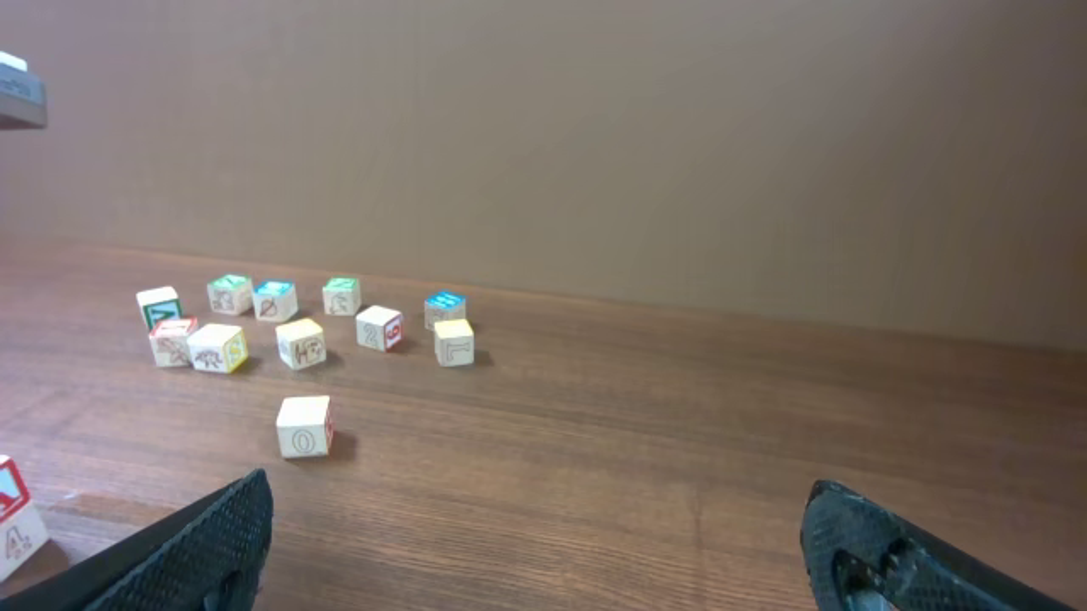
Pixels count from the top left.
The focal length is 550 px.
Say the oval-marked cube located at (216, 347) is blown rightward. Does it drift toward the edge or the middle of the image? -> the middle
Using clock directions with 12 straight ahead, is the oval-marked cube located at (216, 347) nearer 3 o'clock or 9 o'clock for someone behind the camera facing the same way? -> 9 o'clock
